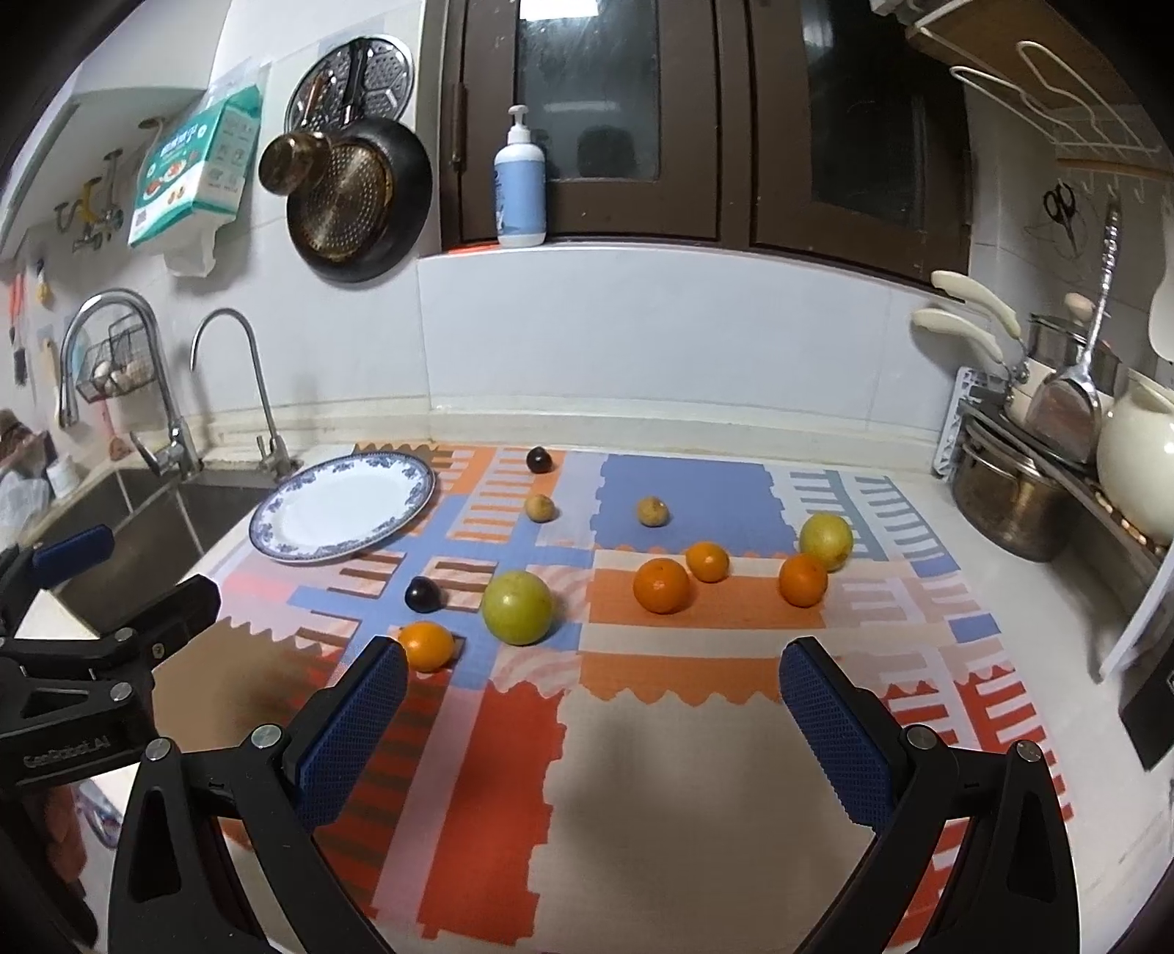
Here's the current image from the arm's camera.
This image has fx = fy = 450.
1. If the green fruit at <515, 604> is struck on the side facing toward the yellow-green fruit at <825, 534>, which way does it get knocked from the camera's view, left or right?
left
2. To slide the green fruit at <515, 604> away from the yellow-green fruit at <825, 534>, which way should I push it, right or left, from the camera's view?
left
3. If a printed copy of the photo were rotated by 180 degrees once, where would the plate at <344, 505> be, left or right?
right
